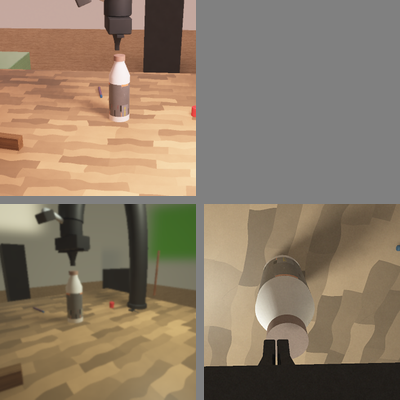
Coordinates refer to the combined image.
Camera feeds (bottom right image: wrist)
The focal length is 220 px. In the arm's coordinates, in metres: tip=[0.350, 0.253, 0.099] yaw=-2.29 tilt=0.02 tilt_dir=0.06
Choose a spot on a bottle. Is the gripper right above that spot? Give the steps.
Bottle: pixel (285, 303)
Going straight down, the gripper lands at: (276, 332)
Error right in the picture ≈ 0.007 m
Error up in the picture ≈ 0.010 m
Picture right, in the arm's axes = (cos(yaw), sin(yaw)) = (cos(-2.29), sin(-2.29)) = (-0.659, -0.752)
Picture up, in the arm's axes = (-sin(yaw), cos(yaw)) = (0.752, -0.659)
Move = error right × picture right + error up × picture up = 0.007 × (-0.659, -0.752) + 0.010 × (0.752, -0.659) = (0.003, -0.012) m
Target = tip + move = (0.350, 0.253) + (0.003, -0.012) = (0.353, 0.241) m
Distance to move = √(0.003² + (-0.012)²) = 0.012 m
Lined up (within 0.02 m)? 0.012 < 0.02, so yes
